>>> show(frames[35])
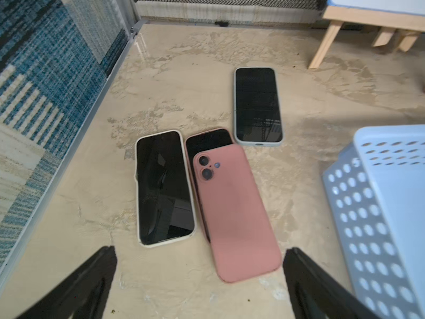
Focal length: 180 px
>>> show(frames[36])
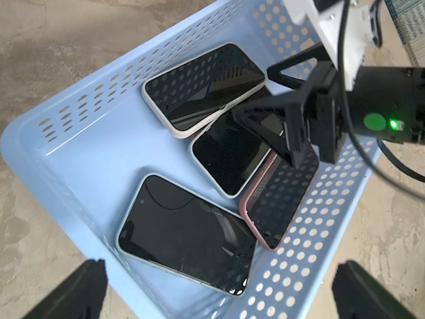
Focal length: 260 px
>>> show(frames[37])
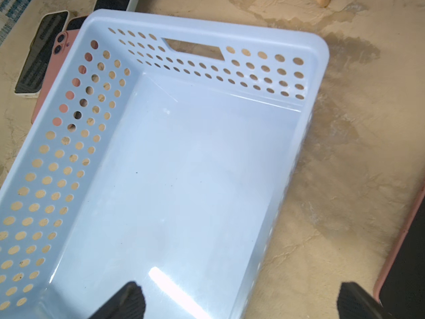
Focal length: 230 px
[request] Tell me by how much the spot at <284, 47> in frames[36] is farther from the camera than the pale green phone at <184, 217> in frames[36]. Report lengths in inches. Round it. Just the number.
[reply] 3
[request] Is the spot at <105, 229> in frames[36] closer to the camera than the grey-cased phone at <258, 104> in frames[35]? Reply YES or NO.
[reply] YES
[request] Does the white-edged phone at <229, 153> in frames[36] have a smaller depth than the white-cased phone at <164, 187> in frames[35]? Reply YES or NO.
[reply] NO
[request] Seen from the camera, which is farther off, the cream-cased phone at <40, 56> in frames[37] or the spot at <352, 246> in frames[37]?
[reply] cream-cased phone at <40, 56> in frames[37]
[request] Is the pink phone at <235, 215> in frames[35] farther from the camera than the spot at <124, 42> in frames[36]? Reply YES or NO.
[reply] NO
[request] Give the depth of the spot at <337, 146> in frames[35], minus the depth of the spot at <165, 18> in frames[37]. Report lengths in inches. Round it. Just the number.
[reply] 2
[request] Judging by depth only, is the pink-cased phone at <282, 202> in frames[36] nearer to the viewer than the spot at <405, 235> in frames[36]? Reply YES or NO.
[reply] YES
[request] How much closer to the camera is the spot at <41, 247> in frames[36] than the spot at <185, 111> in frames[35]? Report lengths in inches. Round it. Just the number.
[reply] 3
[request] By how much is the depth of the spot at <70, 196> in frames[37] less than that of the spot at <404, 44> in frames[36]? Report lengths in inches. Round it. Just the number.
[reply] 12
